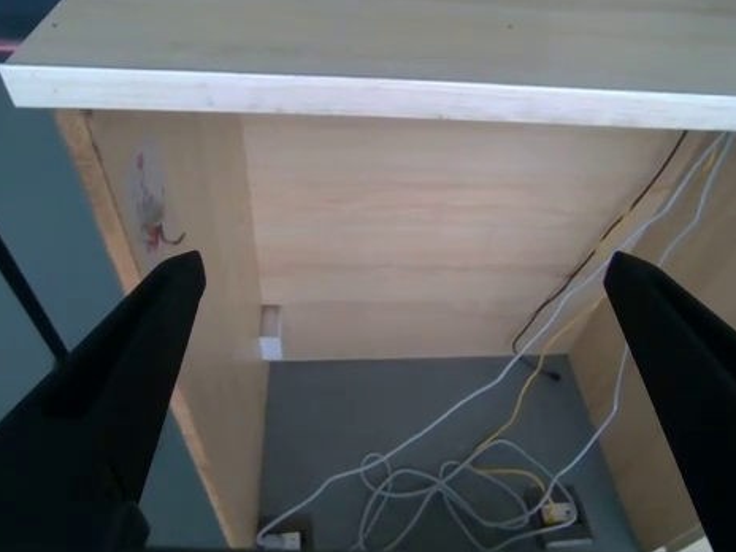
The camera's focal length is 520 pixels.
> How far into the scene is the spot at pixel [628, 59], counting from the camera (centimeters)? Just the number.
26
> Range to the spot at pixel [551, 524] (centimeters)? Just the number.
106
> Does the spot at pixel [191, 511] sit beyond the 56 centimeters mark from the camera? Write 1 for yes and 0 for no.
1
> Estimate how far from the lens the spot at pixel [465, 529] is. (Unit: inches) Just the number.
41
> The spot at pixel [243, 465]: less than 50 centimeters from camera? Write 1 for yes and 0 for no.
0
